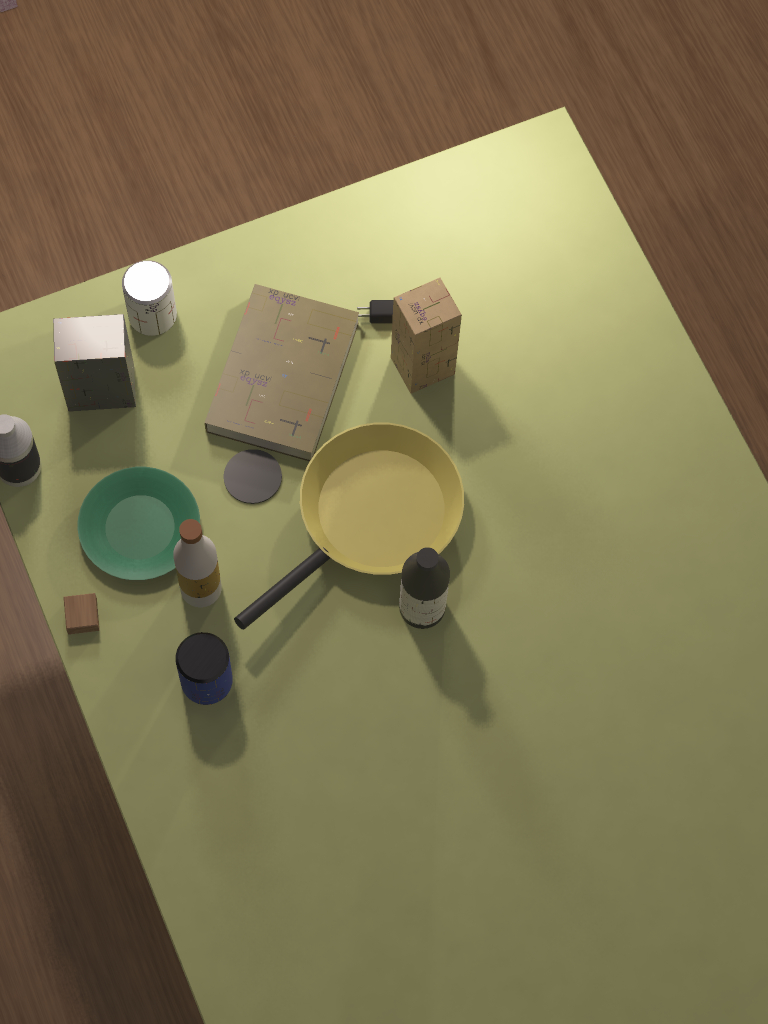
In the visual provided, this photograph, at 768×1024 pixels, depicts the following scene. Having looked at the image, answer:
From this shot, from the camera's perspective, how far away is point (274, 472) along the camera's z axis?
3117mm

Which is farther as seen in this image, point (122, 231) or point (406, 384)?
point (122, 231)

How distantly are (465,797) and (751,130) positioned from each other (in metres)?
1.88

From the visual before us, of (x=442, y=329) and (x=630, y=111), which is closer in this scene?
(x=442, y=329)

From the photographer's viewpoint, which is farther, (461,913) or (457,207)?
(457,207)

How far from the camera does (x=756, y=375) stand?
4056 mm

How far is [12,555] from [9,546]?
19mm

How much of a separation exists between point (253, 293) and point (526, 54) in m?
1.37

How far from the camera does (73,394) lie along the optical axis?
10.165 feet

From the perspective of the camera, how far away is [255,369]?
10.321ft

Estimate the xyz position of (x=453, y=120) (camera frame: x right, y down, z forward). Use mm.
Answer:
(141, -792, 4258)

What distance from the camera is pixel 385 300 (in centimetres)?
320.2

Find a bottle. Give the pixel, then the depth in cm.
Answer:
(197, 566), 290.0 cm

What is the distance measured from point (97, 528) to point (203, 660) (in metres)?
0.30

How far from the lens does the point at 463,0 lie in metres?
4.37

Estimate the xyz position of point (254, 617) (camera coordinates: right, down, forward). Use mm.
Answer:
(-182, 149, 2964)

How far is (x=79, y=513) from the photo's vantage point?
10.065ft

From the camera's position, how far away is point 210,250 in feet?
10.69

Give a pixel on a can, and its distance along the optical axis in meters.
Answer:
(204, 668), 2.890 meters
